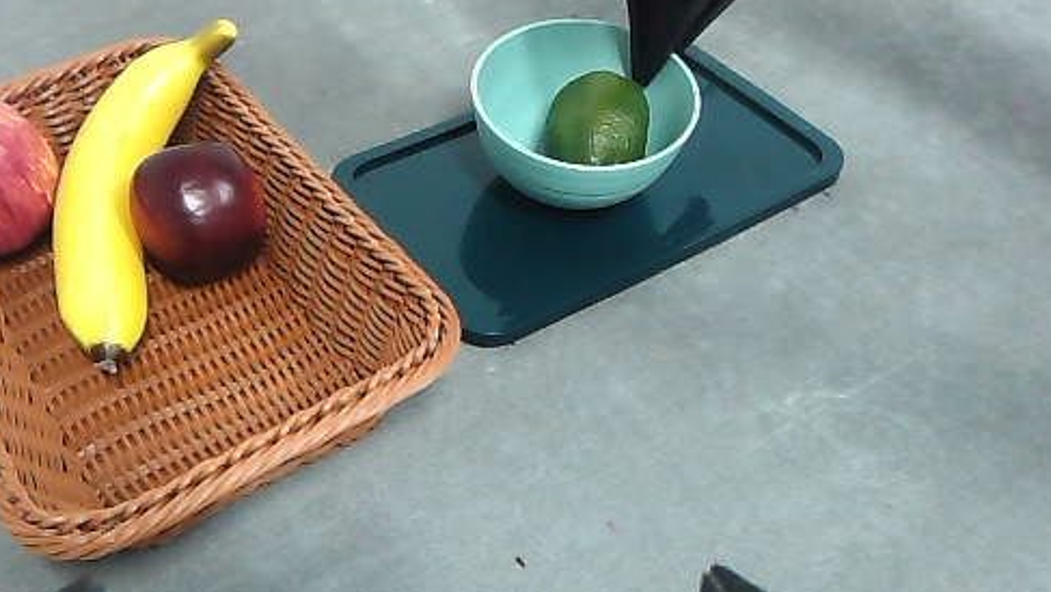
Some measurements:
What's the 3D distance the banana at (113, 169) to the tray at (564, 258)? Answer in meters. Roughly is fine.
Close to 0.24 m.

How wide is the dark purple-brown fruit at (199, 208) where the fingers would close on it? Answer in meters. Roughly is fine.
About 0.06 m.

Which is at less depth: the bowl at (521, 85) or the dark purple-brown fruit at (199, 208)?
The dark purple-brown fruit sits closer.

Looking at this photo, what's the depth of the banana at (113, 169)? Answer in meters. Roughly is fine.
Roughly 0.49 m.

